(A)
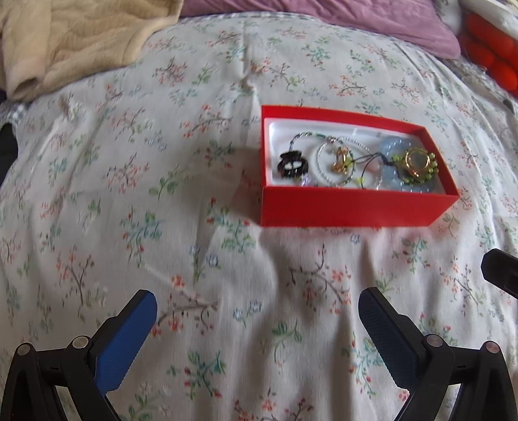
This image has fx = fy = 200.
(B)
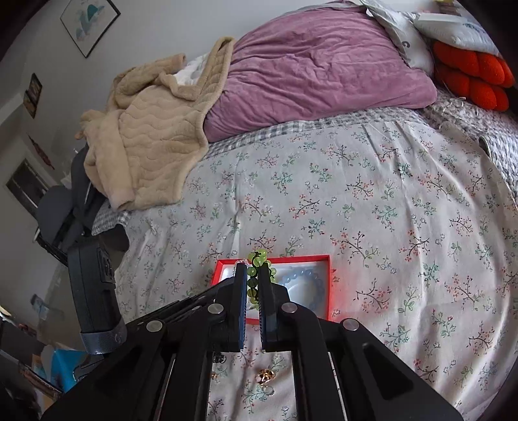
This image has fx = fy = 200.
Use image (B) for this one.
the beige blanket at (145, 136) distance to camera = 70.6 centimeters
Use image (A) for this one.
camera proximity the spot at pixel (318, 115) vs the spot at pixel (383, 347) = the spot at pixel (383, 347)
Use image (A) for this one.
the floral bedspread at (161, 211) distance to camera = 20.0 centimeters
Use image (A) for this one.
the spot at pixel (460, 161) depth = 24.4 centimeters
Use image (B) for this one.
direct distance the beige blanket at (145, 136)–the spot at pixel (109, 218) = 49.2 centimeters
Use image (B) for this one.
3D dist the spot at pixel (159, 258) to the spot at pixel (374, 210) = 52.6 centimeters
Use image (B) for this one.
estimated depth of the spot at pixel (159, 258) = 50.3 centimeters
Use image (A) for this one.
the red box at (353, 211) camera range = 17.7 centimeters
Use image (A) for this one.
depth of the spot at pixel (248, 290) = 17.4 centimeters
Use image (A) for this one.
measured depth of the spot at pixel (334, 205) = 17.0 centimeters
